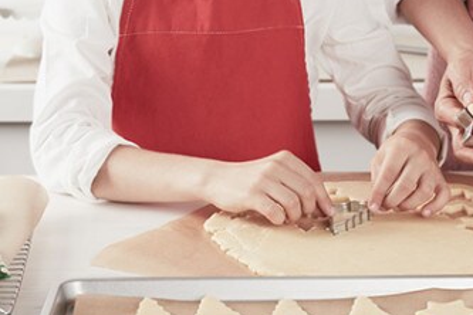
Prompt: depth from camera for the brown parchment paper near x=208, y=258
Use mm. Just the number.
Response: 1764

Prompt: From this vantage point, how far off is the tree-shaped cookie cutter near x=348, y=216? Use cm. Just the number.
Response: 186.3

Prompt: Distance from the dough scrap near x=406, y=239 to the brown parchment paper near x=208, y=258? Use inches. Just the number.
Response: 8.2

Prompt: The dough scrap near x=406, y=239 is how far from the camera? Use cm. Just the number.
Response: 182.4

